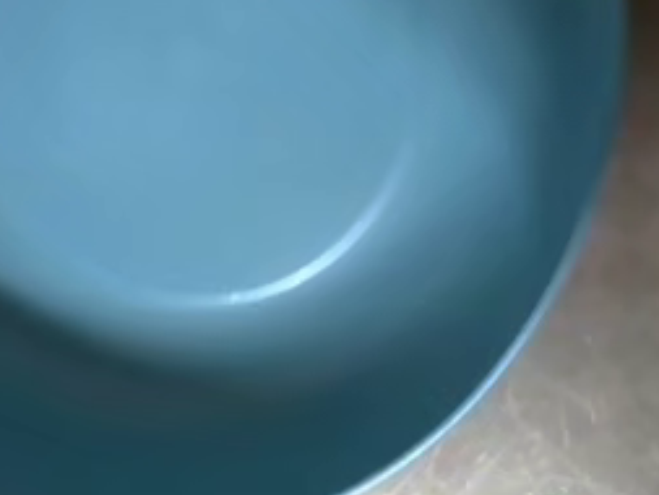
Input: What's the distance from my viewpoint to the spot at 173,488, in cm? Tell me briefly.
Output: In camera coordinates, the spot at 173,488 has a depth of 18.6 centimetres.
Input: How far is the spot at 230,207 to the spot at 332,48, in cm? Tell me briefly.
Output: The estimated distance from the spot at 332,48 to the spot at 230,207 is 4.6 centimetres.
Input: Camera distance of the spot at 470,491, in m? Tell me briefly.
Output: Measured from the camera, the spot at 470,491 is 0.205 metres away.
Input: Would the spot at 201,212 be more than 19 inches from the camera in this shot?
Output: no
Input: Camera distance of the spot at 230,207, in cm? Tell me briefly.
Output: The camera sees the spot at 230,207 at a depth of 21.2 centimetres.
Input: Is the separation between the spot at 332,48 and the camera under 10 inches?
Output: yes
